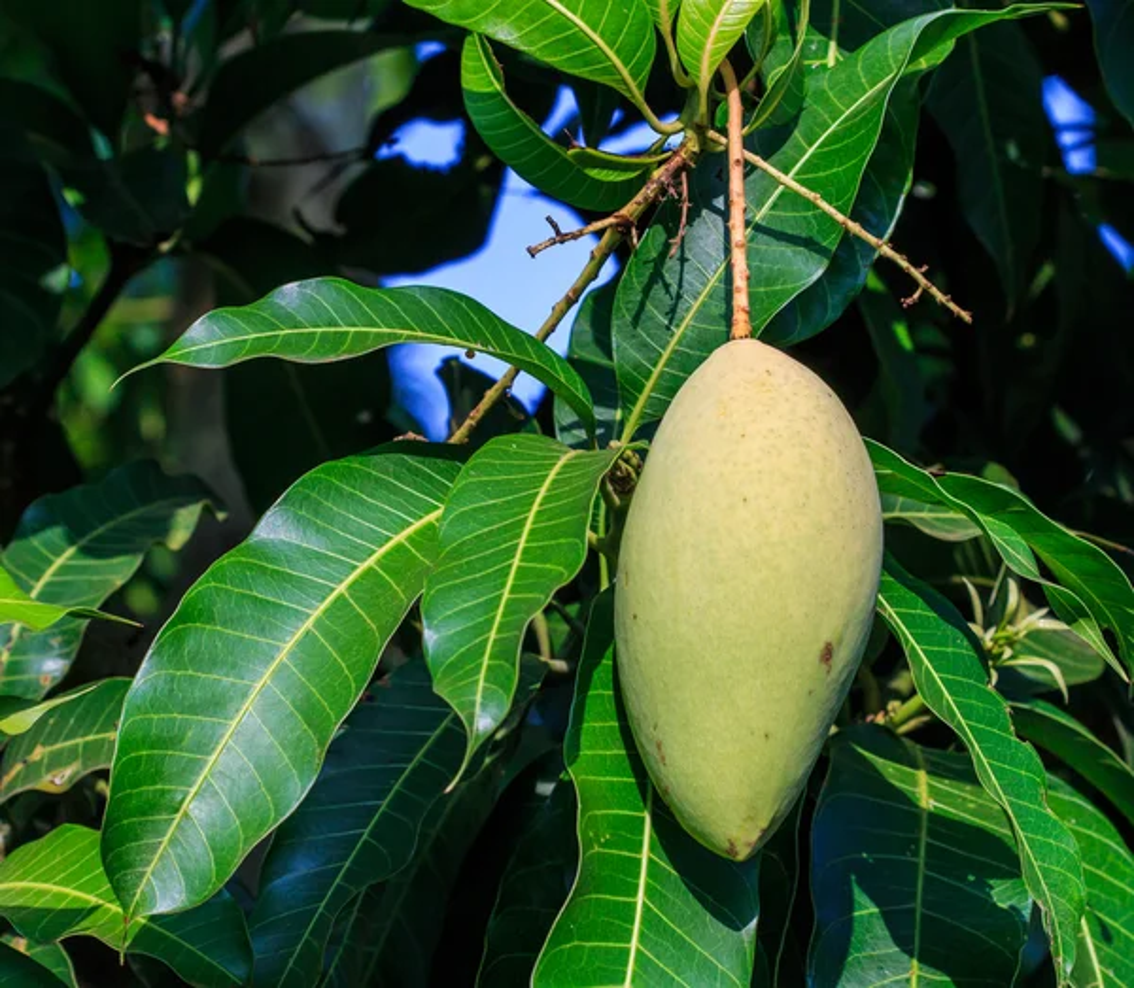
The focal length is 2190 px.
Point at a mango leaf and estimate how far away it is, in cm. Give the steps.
Position in the image: (265, 673)
Edge pixels: (121, 900), (412, 442)
Apparent size = sqrt((412 - 121)**2 + (900 - 442)**2) = 543 px
True size ~ 13.8 cm
Depth = focal length * true size / apparent size = 2190 * 13.8 / 543 = 55.7 cm
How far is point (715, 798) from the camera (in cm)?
52.2
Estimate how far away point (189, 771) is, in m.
0.544
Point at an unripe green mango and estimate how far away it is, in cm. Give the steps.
Position in the image: (743, 590)
Edge pixels: (717, 851), (770, 348)
Apparent size = sqrt((770 - 717)**2 + (851 - 348)**2) = 506 px
True size ~ 12.0 cm
Depth = focal length * true size / apparent size = 2190 * 12.0 / 506 = 51.9 cm
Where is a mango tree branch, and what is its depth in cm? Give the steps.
Position in the image: (588, 274)
Edge pixels: (456, 441), (690, 142)
Apparent size = sqrt((690 - 456)**2 + (441 - 142)**2) = 380 px
True size ~ 10.6 cm
Depth = focal length * true size / apparent size = 2190 * 10.6 / 380 = 61.1 cm
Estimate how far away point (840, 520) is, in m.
0.523
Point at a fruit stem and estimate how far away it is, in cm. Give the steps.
Position in the image: (736, 204)
Edge pixels: (726, 59), (741, 339)
Apparent size = sqrt((741 - 726)**2 + (339 - 59)**2) = 280 px
True size ~ 7.3 cm
Depth = focal length * true size / apparent size = 2190 * 7.3 / 280 = 57.1 cm
